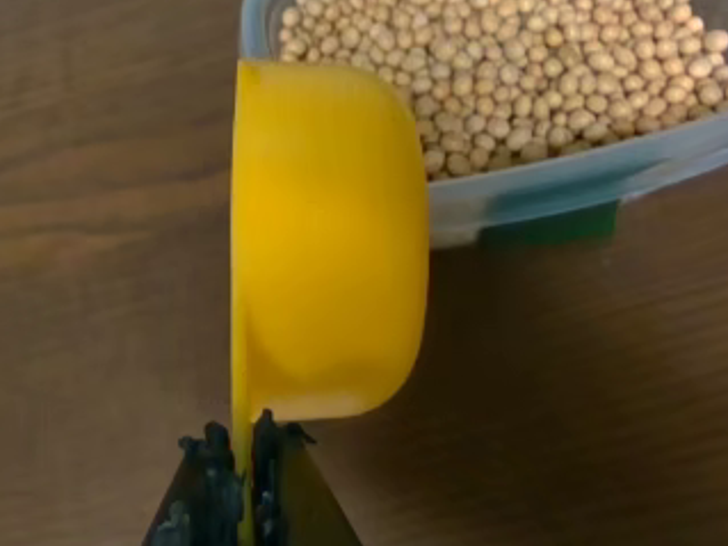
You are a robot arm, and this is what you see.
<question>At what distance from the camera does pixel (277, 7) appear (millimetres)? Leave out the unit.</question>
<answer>246</answer>
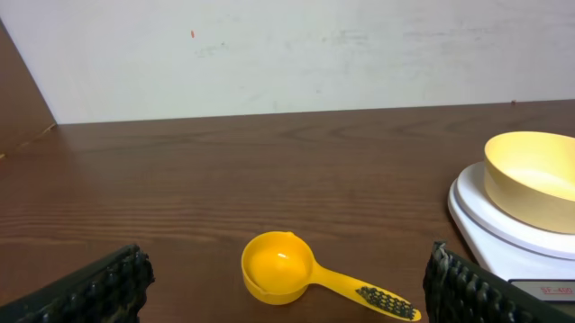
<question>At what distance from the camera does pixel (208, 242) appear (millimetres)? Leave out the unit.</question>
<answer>321</answer>
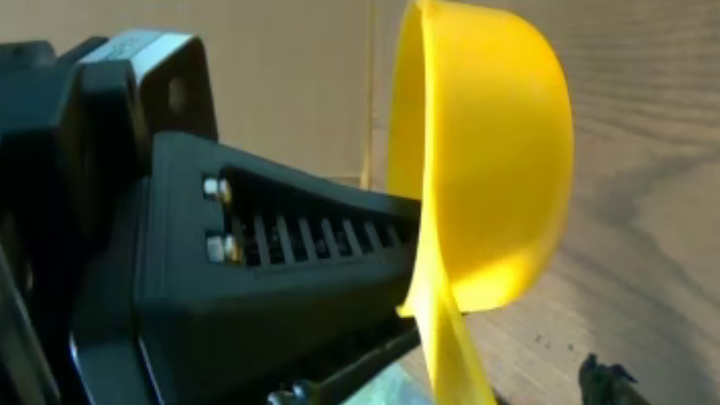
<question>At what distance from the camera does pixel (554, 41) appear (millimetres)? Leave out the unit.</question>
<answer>404</answer>
